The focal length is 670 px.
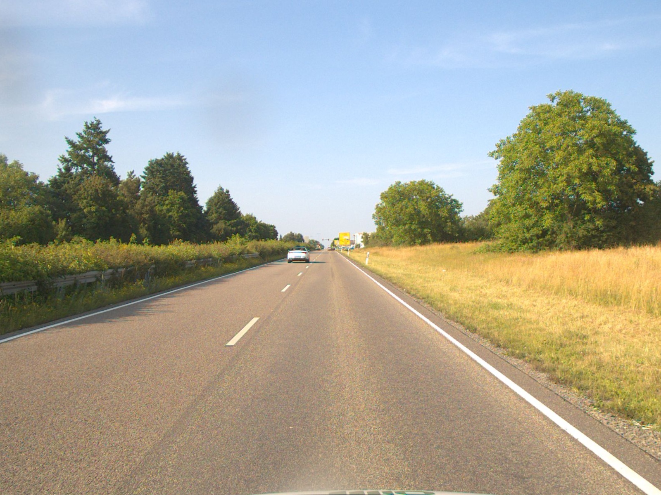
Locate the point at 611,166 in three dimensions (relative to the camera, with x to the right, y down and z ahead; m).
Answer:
(19.45, -5.34, 45.67)

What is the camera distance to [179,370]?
8.17m

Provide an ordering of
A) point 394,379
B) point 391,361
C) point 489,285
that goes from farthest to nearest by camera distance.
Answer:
point 489,285 → point 391,361 → point 394,379

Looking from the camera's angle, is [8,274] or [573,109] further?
[573,109]

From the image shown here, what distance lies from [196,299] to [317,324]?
271 inches

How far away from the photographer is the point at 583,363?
895 cm

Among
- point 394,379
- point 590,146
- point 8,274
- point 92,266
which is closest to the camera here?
point 394,379

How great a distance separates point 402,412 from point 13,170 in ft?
244

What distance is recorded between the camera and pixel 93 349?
32.4ft

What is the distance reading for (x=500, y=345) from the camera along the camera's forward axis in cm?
1072

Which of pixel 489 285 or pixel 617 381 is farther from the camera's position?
pixel 489 285

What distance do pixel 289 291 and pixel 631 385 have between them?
15311 mm

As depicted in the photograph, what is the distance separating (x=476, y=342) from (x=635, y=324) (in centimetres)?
486

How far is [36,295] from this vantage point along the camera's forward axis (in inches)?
577

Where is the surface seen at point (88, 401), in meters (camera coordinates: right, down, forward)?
(-2.35, 1.43, 6.56)

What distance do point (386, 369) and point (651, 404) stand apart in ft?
10.1

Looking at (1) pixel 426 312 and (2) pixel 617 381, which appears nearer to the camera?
(2) pixel 617 381

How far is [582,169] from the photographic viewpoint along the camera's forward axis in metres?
45.2

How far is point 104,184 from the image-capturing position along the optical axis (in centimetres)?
7495

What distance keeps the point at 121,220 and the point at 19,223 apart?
18669 mm

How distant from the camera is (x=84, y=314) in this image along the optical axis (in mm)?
14786

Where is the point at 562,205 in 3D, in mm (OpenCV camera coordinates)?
(17364, -3002, 49442)

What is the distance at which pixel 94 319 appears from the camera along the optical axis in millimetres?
13908
